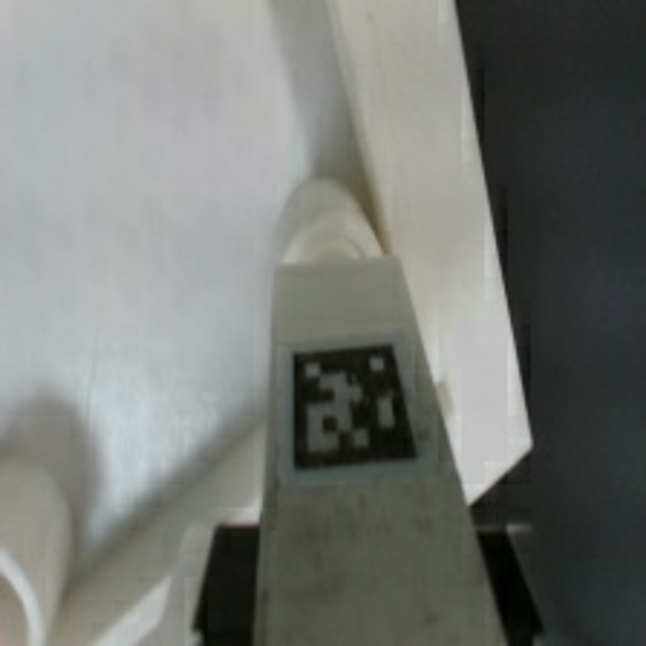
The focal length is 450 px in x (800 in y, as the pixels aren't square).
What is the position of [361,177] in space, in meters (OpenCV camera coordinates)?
(0.011, -0.025, 0.145)

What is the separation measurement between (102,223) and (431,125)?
0.098 metres

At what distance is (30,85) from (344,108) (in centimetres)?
9.0

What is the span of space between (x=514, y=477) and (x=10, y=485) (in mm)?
177

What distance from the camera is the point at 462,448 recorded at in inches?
5.45

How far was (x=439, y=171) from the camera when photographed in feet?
0.395

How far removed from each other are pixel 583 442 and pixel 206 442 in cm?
14.3

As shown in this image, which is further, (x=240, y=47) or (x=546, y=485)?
(x=546, y=485)

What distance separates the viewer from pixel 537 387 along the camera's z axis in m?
0.170

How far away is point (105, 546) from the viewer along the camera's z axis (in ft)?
0.523

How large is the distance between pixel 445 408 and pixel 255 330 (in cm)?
6.2

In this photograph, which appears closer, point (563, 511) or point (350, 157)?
point (350, 157)

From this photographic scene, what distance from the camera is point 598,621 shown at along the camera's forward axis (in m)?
0.195

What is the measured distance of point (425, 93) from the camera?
116mm

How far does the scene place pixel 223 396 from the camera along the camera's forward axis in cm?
15.4

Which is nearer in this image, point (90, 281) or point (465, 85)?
point (465, 85)

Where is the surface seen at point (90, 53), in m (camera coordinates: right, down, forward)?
(-0.067, -0.042, 0.130)

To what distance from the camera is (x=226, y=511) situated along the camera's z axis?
0.154 metres

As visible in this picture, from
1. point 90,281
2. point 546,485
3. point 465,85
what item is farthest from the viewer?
point 546,485

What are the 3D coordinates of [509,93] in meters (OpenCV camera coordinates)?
(0.058, -0.041, 0.147)

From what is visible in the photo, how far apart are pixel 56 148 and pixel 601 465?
20.2 centimetres

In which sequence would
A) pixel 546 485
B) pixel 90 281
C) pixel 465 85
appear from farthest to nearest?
pixel 546 485 > pixel 90 281 > pixel 465 85

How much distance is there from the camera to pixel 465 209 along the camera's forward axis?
0.405 feet
